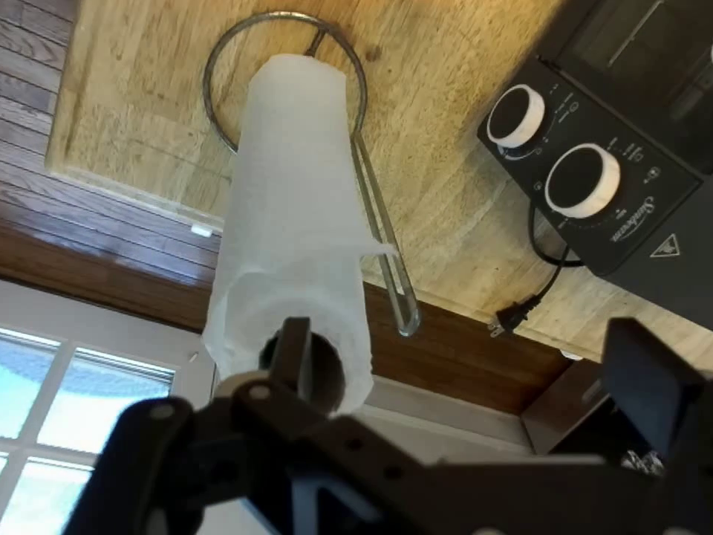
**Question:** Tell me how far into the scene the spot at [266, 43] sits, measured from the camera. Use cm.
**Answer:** It's 40.3cm away.

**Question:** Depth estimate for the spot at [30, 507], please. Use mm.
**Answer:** Estimated at 1203mm.

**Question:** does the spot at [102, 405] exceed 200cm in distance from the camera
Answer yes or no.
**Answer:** No

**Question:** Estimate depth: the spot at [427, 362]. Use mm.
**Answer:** 1990mm from the camera.

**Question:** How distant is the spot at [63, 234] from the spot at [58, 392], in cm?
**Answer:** My estimate is 43.3cm.

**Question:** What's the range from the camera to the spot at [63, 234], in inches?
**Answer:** The spot at [63, 234] sits about 60.1in away.

